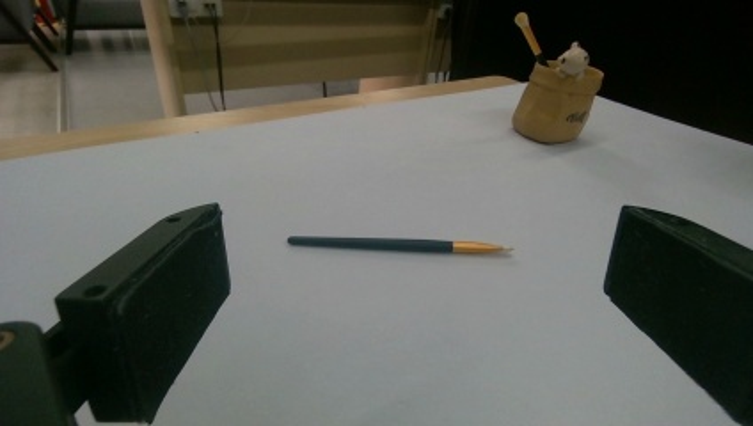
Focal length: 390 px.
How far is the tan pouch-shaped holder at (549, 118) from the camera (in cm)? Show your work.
True size ≈ 7.0 cm
Opposite edges: (541, 141), (566, 76)
Size in pixels = √((566 − 541)² + (141 − 76)²) = 70 px
Distance from the camera = focal length × true size / size in pixels = 390 × 7.0 / 70 = 39.0 cm
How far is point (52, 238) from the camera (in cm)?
23.6
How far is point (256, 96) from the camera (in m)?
2.353
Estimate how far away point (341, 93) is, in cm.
256.8
